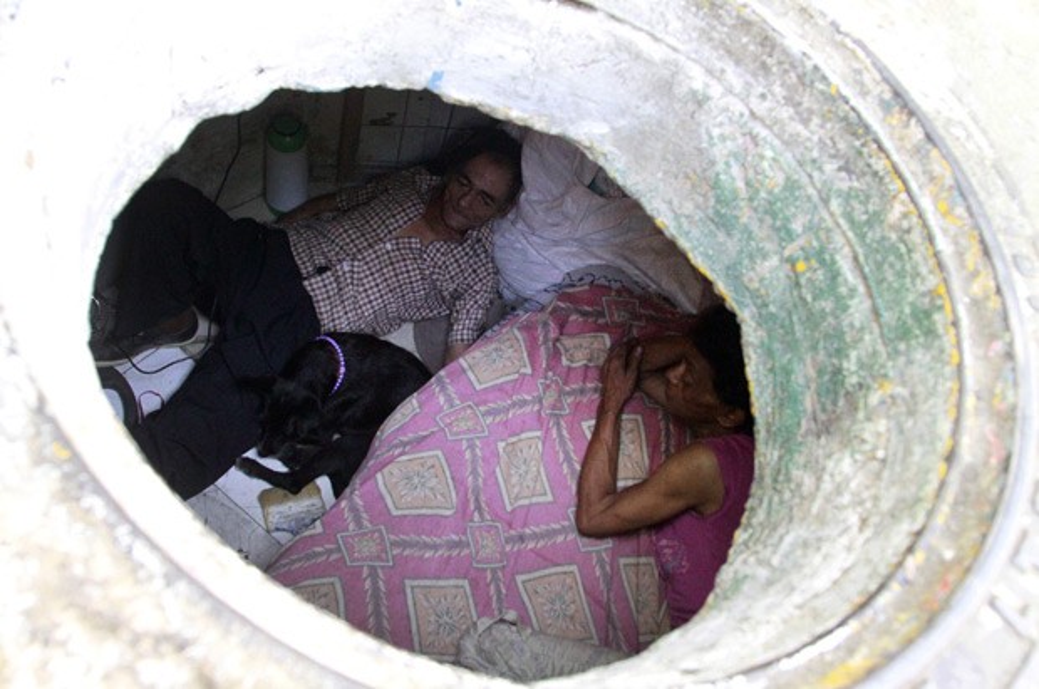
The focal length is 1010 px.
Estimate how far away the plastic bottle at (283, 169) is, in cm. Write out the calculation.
Endpoints: (286, 111), (286, 213)
Physical span ≈ 38.0 cm
Apparent span = 213 - 111 = 102 px
Distance = focal length * physical span / apparent span = 1010 * 38.0 / 102 = 376.3 cm
